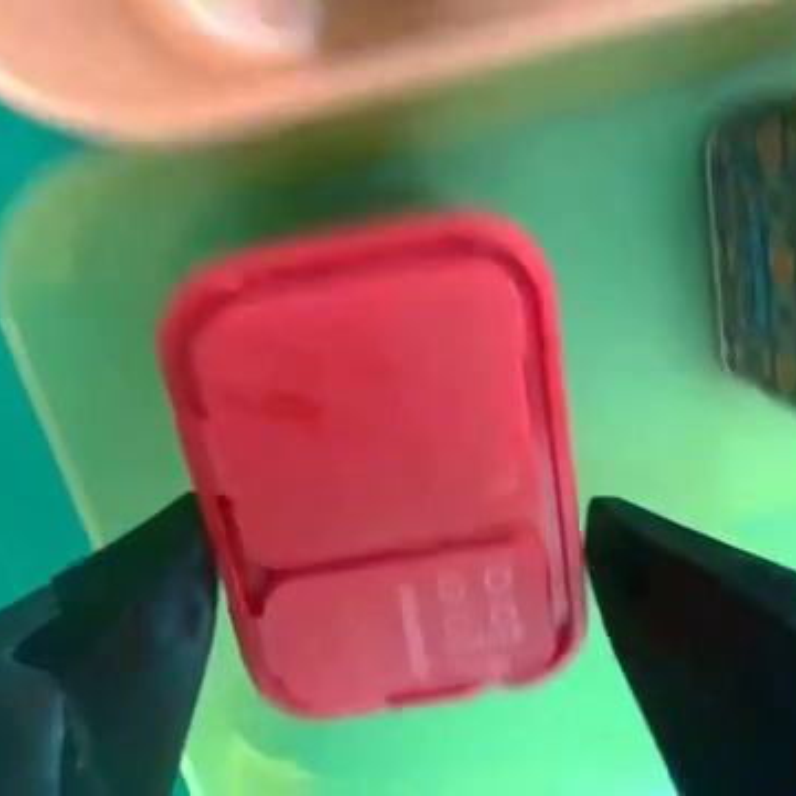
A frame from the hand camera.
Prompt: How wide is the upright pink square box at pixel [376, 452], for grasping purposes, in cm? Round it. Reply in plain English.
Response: Measured across, the upright pink square box at pixel [376, 452] comes to 5 centimetres.

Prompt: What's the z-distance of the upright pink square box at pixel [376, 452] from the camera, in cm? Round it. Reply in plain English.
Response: From the lens, the upright pink square box at pixel [376, 452] is about 9 centimetres away.

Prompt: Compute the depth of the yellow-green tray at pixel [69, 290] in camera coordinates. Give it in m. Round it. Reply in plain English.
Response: The camera is separated from the yellow-green tray at pixel [69, 290] by 0.17 metres.

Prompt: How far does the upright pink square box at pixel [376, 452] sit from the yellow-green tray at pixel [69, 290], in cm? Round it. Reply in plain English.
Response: The yellow-green tray at pixel [69, 290] and the upright pink square box at pixel [376, 452] are 11 centimetres apart.

